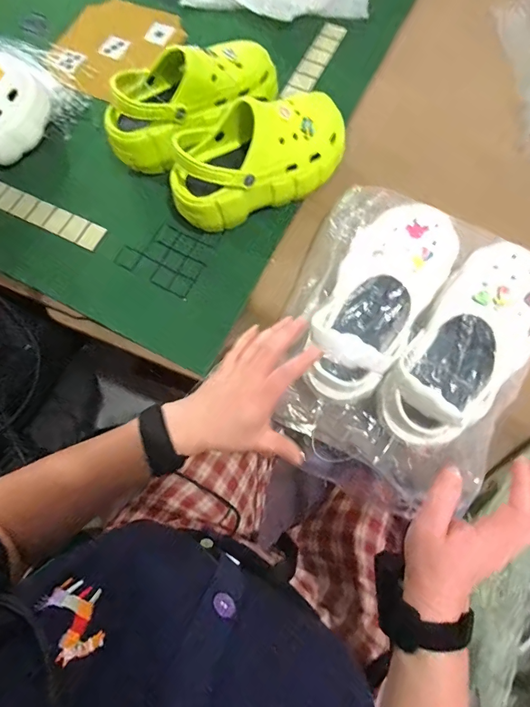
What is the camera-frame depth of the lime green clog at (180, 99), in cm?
57.4
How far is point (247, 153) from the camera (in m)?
0.493
